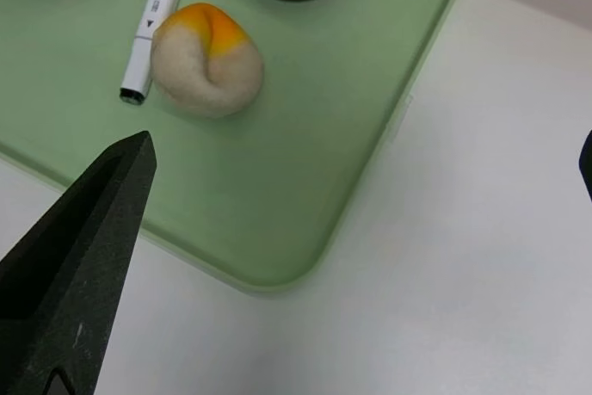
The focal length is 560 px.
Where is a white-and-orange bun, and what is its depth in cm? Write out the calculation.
Pixel: (207, 60)
Opposite edges: (164, 22), (247, 105)
Apparent size = √((247 − 164)² + (105 − 22)²) = 117 px
Actual size ≈ 6.1 cm
Depth = focal length × actual size ÷ apparent size = 560 × 6.1 ÷ 117 = 29.2 cm
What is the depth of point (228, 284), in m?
0.304
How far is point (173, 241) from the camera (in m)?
0.309
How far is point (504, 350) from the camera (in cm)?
29.2
